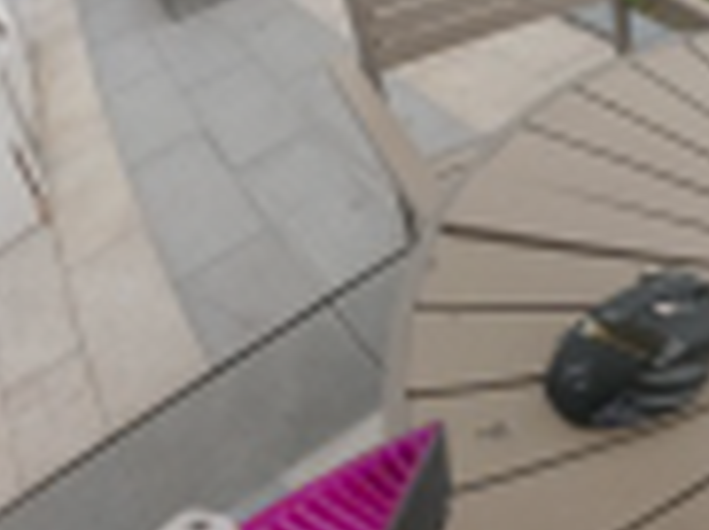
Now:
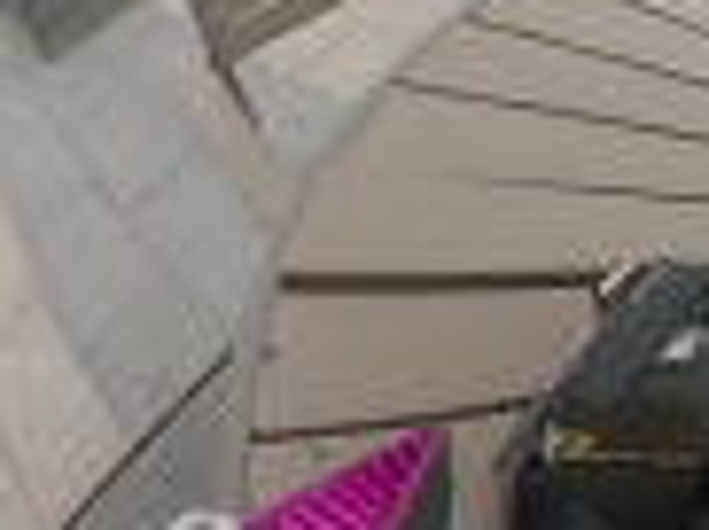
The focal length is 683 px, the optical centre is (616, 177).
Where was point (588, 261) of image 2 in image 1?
[621, 247]
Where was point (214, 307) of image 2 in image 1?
[309, 266]
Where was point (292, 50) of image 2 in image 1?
[408, 57]
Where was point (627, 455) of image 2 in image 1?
[616, 327]
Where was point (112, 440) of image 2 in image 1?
[193, 360]
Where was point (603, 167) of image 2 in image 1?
[641, 199]
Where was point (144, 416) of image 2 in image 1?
[227, 345]
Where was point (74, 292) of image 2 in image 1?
[176, 230]
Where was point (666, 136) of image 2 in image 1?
[682, 187]
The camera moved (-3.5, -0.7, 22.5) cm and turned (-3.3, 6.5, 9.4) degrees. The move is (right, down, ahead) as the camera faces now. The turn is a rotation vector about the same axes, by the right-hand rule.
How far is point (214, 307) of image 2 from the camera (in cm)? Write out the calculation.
Match in image 1: (309, 266)
Lens distortion: too large to triangulate
Estimated depth ≈ 122.0 cm
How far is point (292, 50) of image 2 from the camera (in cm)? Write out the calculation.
Match in image 1: (408, 57)
Lens distortion: too large to triangulate
Estimated depth ≈ 186.1 cm
